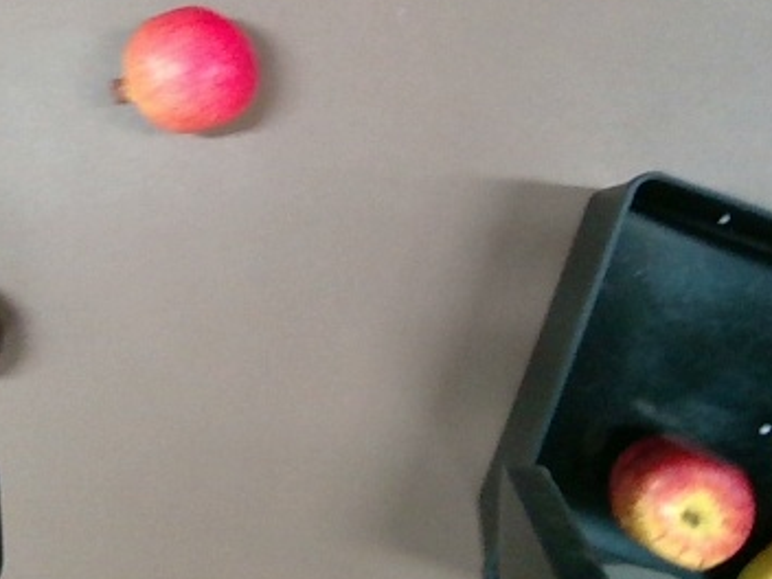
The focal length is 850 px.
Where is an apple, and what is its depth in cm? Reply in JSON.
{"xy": [683, 501], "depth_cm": 46.6}
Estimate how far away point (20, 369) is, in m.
0.563
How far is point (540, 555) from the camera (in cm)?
12.3
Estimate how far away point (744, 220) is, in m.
0.469
